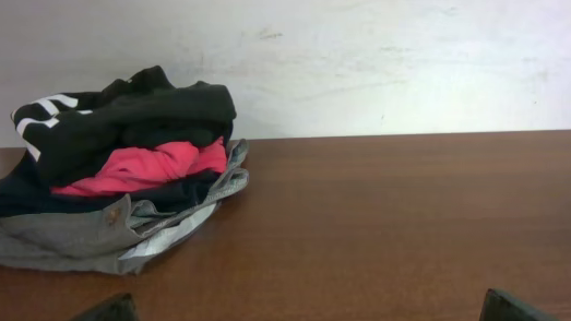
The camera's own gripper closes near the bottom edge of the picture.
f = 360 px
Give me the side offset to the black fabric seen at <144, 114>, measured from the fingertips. left 176 millimeters
